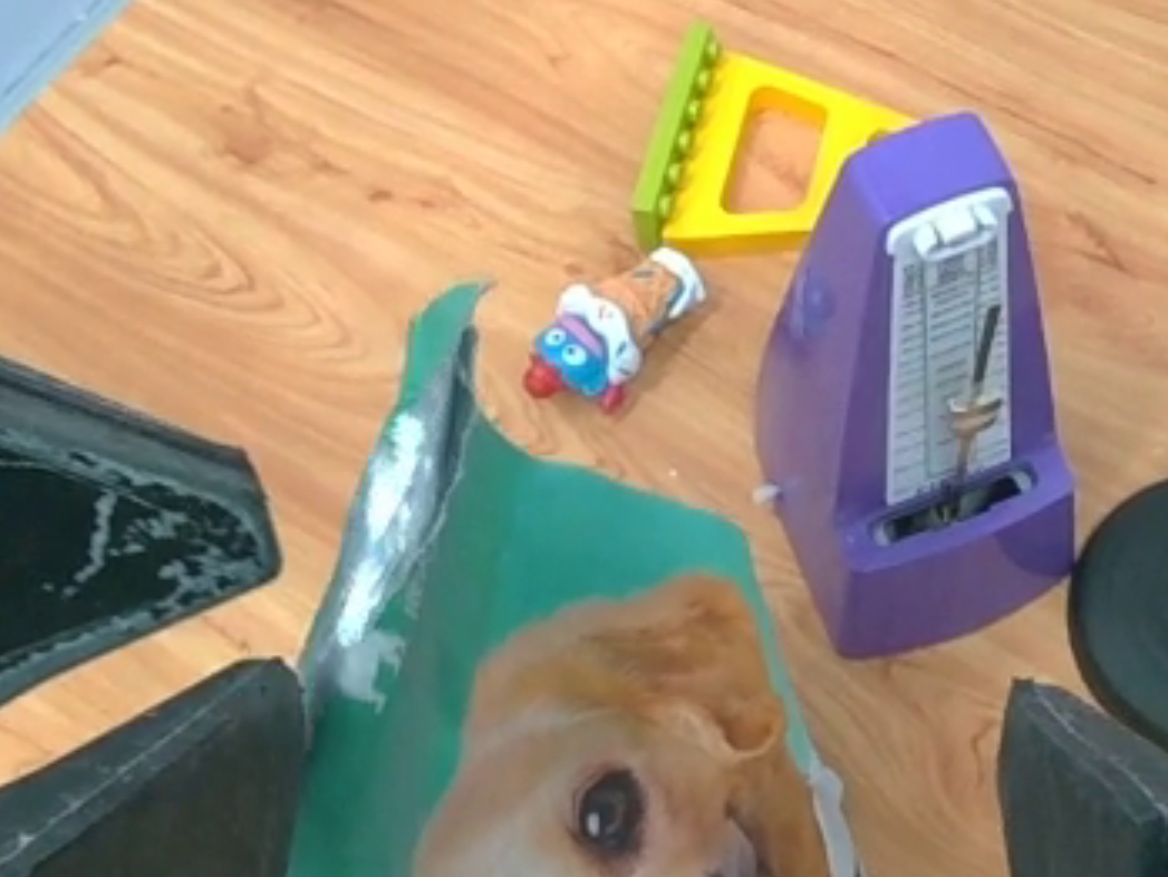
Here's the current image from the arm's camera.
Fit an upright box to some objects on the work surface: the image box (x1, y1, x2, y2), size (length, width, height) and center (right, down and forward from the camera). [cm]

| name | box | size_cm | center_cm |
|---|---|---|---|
| purple metronome | [756, 114, 1078, 659] | [8.9, 8.6, 19.8] | [10.4, -0.5, 43.6] |
| small toy figurine | [522, 248, 706, 415] | [7.6, 3.6, 3.7] | [1.3, -3.9, 56.2] |

